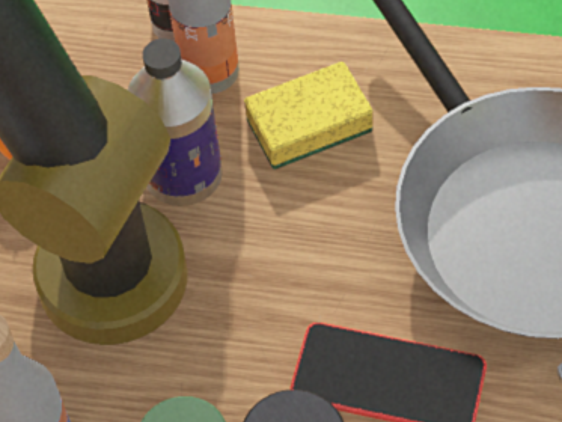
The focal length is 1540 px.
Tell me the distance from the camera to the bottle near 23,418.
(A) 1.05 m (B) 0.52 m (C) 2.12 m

A

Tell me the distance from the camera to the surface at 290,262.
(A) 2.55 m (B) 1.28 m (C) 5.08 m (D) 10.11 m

B

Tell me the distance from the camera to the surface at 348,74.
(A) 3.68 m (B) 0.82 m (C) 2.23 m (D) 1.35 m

D

